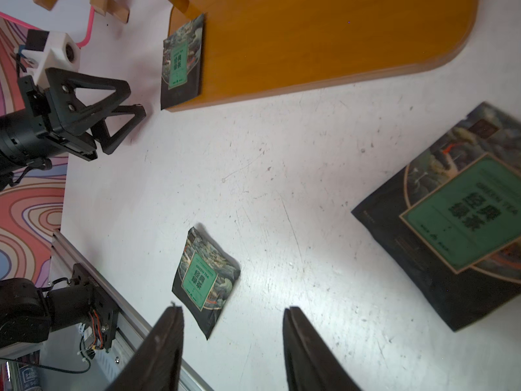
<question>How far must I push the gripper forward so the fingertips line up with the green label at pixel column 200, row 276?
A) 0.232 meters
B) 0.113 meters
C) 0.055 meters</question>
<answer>B)</answer>
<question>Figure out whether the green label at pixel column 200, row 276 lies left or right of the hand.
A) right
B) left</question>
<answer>B)</answer>
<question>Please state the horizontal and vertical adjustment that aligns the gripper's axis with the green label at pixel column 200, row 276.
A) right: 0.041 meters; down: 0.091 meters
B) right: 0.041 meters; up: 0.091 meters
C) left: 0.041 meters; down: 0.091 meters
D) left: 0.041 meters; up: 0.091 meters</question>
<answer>C)</answer>
